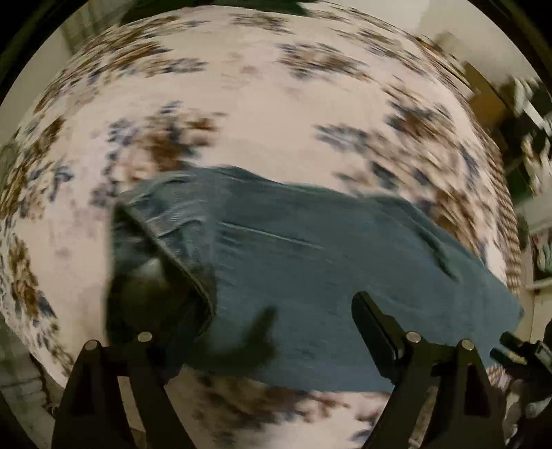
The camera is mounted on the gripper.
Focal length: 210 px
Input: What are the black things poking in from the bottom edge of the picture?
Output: They are the fingers of robot grippers.
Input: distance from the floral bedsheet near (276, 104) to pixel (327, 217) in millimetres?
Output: 188
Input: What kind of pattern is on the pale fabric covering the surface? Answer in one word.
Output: Floral
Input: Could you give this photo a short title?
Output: Robot grippers over crumpled clothing
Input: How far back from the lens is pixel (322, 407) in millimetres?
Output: 203
